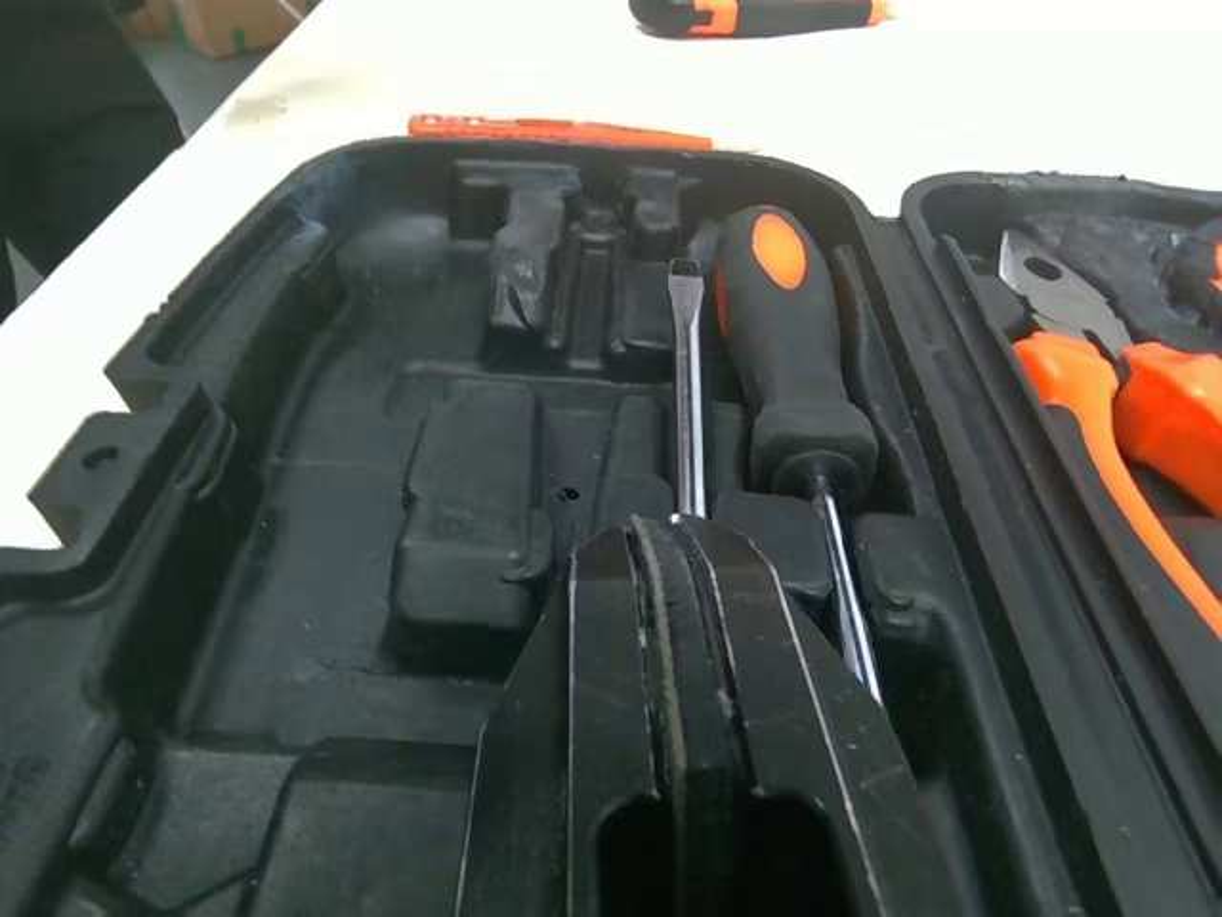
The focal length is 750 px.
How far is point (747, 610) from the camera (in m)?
0.071
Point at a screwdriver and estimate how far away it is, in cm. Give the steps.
Location: (812, 440)
Endpoints: (751, 469), (874, 443)
Apparent span = sqrt((874 - 751)^2 + (469 - 443)^2) = 126 px
Physical span ≈ 2.1 cm
Depth = focal length * physical span / apparent span = 750 * 2.1 / 126 = 12.5 cm
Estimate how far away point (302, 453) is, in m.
0.135
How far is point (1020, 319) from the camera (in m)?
0.163
